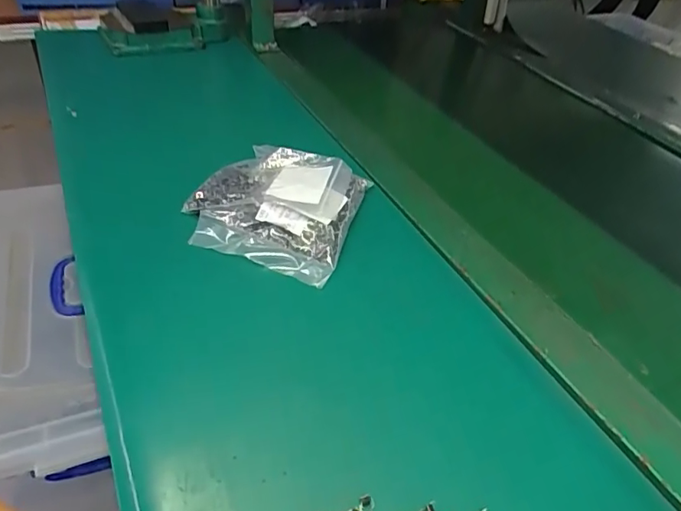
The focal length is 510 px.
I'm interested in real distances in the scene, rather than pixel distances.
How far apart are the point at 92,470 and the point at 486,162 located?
3.672ft

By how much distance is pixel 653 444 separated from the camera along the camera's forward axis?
0.343 metres

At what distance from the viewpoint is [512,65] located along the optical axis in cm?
112.4

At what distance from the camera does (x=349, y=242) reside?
0.469 meters

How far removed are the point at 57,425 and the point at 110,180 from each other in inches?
17.77

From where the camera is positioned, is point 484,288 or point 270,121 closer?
point 484,288

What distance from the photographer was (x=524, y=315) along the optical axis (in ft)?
1.390

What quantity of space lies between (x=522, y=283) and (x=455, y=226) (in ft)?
0.268

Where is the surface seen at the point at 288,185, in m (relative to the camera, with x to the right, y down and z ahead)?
(-0.049, -0.065, 0.468)

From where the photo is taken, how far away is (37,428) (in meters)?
0.667

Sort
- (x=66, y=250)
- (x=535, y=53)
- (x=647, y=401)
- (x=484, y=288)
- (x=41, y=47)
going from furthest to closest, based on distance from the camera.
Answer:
(x=535, y=53) → (x=66, y=250) → (x=41, y=47) → (x=484, y=288) → (x=647, y=401)

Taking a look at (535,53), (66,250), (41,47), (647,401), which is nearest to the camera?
(647,401)

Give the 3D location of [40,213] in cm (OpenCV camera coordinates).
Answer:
(-56.0, -7.8, 94.2)

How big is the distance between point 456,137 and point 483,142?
8.8cm

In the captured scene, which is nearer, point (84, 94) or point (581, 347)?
point (581, 347)

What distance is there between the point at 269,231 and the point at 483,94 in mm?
911

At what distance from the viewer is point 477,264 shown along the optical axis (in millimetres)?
455

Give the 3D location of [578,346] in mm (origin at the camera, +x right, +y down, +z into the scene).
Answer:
(189, 72, 401)

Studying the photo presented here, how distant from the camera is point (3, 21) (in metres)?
0.841

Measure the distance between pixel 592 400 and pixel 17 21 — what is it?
98.2cm

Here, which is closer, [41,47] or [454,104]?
[41,47]

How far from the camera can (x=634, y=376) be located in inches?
15.54

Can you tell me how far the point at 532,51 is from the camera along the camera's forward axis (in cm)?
110.2
